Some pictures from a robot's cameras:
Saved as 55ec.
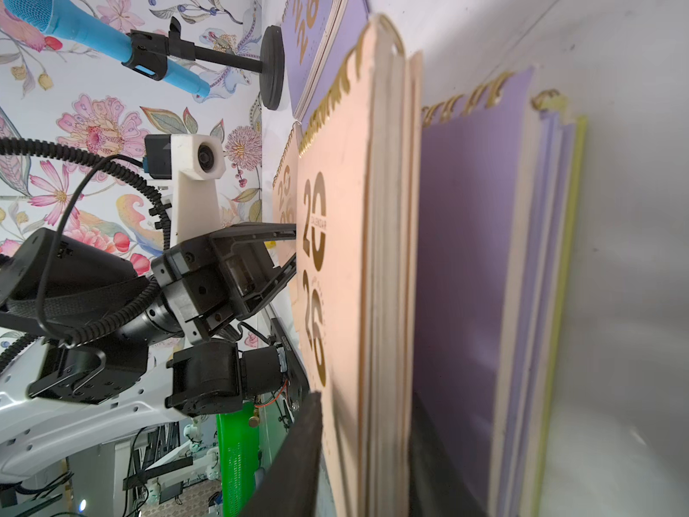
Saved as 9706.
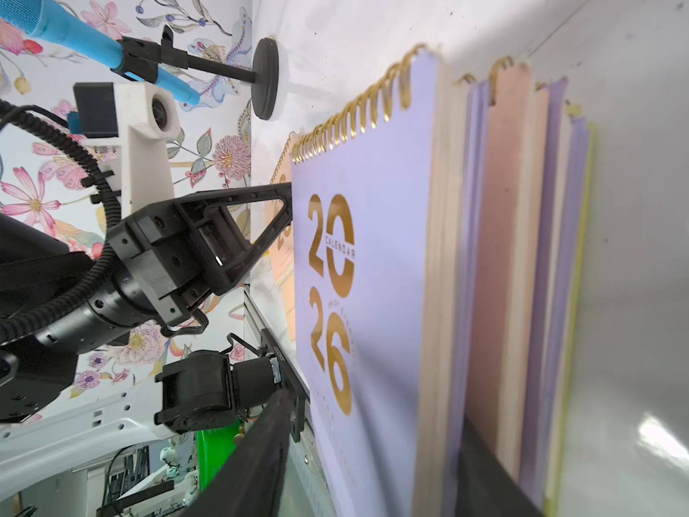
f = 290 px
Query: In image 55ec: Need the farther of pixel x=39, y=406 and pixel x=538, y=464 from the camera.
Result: Pixel x=39, y=406.
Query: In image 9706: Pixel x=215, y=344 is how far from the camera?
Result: Roughly 73.6 cm.
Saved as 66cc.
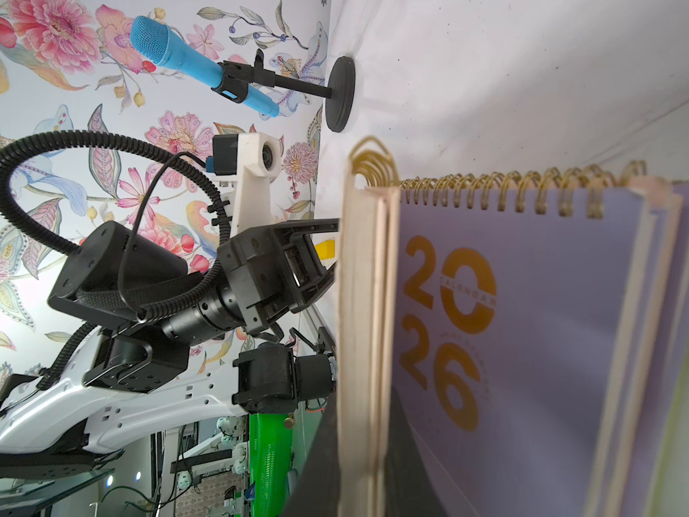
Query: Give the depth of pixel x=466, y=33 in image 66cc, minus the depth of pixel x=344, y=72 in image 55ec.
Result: 14.3 cm.
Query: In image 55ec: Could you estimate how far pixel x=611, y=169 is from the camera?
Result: Roughly 8.2 cm.
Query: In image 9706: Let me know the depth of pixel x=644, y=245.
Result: Roughly 9.0 cm.
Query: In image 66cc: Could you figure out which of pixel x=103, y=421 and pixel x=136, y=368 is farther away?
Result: Pixel x=103, y=421.
